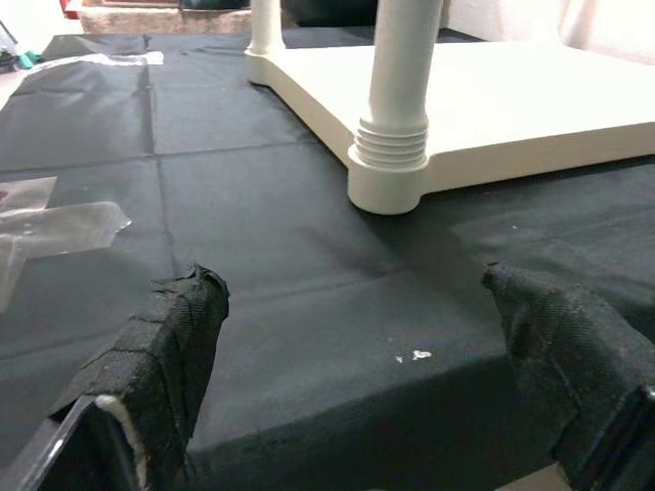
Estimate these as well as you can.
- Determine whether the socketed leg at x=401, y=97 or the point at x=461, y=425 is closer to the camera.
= point at x=461, y=425
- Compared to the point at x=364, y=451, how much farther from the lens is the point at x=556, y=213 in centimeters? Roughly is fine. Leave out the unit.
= 12
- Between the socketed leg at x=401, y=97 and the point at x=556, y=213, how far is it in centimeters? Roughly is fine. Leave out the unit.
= 15
